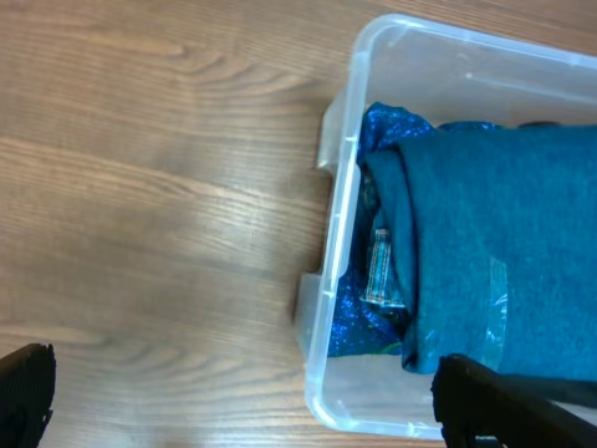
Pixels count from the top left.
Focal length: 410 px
For alignment with the glittery blue cloth near (368, 329), the direction of travel is right.
Only counting the approach direction, the glittery blue cloth near (368, 329) is forward of the fingertip plane by 7.6in.
